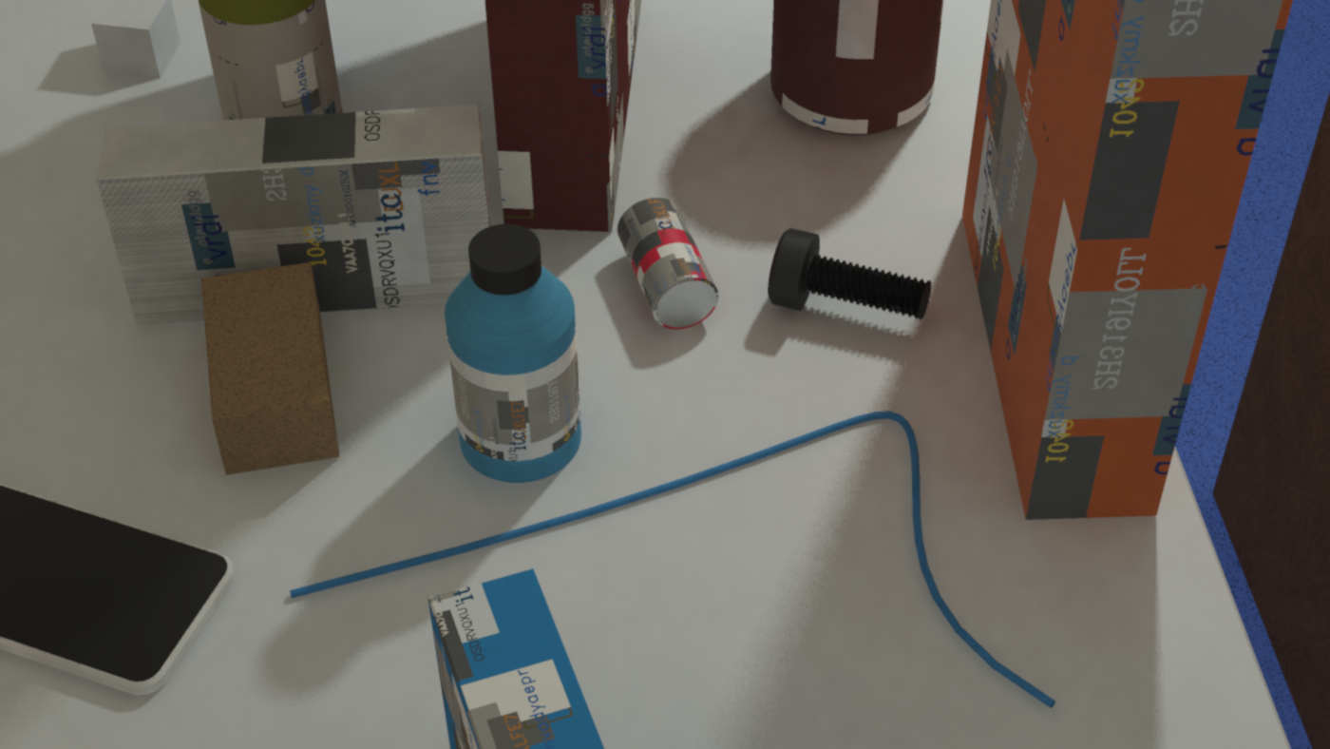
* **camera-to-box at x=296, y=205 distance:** 92.7 centimetres
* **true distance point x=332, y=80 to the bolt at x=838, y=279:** 27.3 centimetres
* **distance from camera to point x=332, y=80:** 100.2 centimetres
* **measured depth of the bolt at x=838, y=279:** 95.6 centimetres
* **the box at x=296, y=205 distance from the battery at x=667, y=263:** 17.5 centimetres
